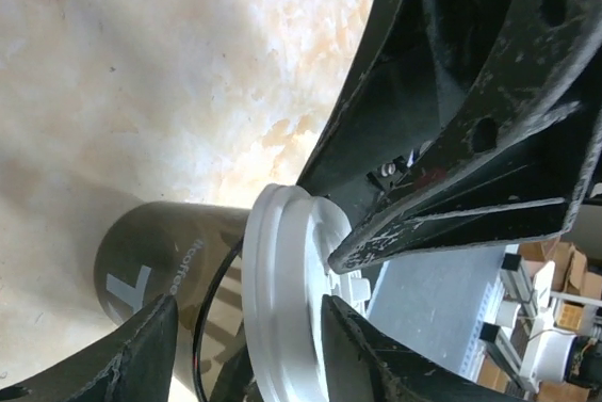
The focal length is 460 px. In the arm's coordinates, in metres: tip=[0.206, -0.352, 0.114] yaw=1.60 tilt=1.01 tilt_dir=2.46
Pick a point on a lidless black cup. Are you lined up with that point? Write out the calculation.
Lidless black cup: at (169, 248)
Going straight down, the gripper lands at: (248, 309)
Gap right in the picture ≈ -0.002 m
Gap up in the picture ≈ 0.015 m
Picture right, in the arm's axes = (cos(yaw), sin(yaw)) = (cos(1.60), sin(1.60)) = (-0.029, 1.000)
Picture up, in the arm's axes = (-sin(yaw), cos(yaw)) = (-1.000, -0.029)
Move = gap right · picture right + gap up · picture up = -0.002 · (-0.029, 1.000) + 0.015 · (-1.000, -0.029) = (-0.015, -0.002) m
New position = tip + move = (0.206, -0.352) + (-0.015, -0.002) = (0.191, -0.354) m
Distance to move = √((-0.015)² + (-0.002)²) = 0.015 m
Lined up (within 0.02 m)? 0.015 < 0.02, so yes
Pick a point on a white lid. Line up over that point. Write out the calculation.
White lid: at (298, 225)
Going straight down, the gripper lands at: (248, 309)
Gap right in the picture ≈ 0.013 m
Gap up in the picture ≈ 0.027 m
Picture right, in the arm's axes = (cos(yaw), sin(yaw)) = (cos(1.60), sin(1.60)) = (-0.029, 1.000)
Picture up, in the arm's axes = (-sin(yaw), cos(yaw)) = (-1.000, -0.029)
Move = gap right · picture right + gap up · picture up = 0.013 · (-0.029, 1.000) + 0.027 · (-1.000, -0.029) = (-0.027, 0.012) m
New position = tip + move = (0.206, -0.352) + (-0.027, 0.012) = (0.179, -0.340) m
Distance to move = √((-0.027)² + 0.012²) = 0.030 m
Already lined up (within 0.02 m)? 0.030 ≥ 0.02, so no
